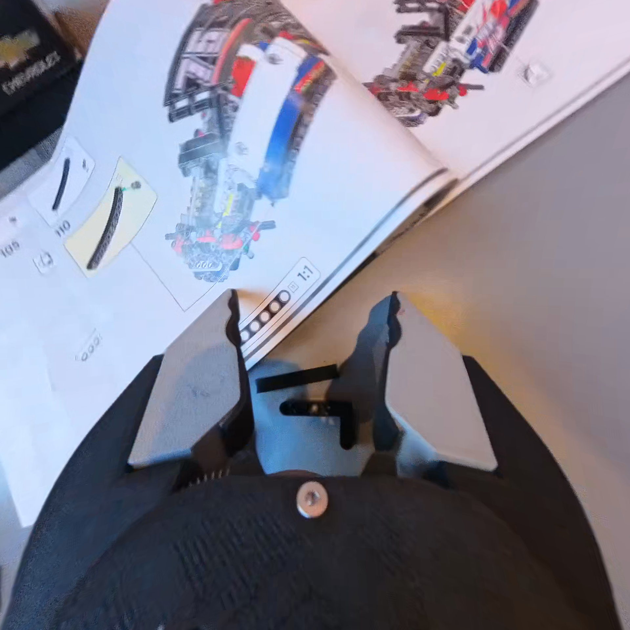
Seen from the camera, the spot at x=245, y=289 lies at a depth of 14.4 centimeters.
Ranking the spot at x=622, y=540 and the spot at x=528, y=91 by depth, the farther comes out as the spot at x=528, y=91.
The spot at x=80, y=234 lies at roughly 16.9 centimeters from the camera.
The spot at x=541, y=335 has a depth from the camera of 14.1 centimeters.
Depth-wise, of the spot at x=64, y=88 and the spot at x=208, y=177, the nearer is the spot at x=208, y=177.
